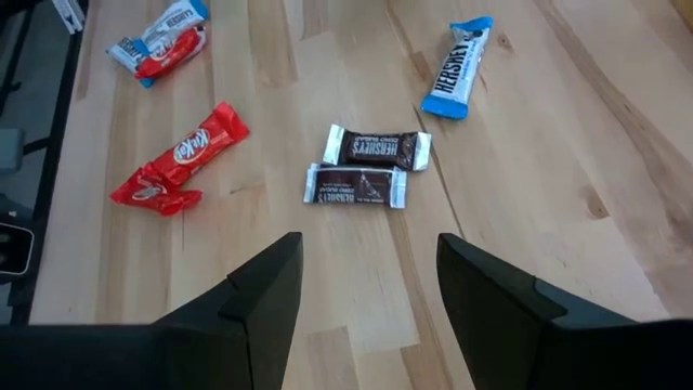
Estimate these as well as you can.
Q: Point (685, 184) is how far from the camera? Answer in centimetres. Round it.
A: Maybe 21 centimetres.
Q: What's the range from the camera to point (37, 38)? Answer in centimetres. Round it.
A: Estimated at 202 centimetres.
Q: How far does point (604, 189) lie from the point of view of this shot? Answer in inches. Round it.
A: Roughly 9 inches from the viewpoint.
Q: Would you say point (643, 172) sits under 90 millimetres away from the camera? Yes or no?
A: No
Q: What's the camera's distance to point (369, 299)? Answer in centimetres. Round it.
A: The depth is 23 centimetres.
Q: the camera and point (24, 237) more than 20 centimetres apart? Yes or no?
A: Yes
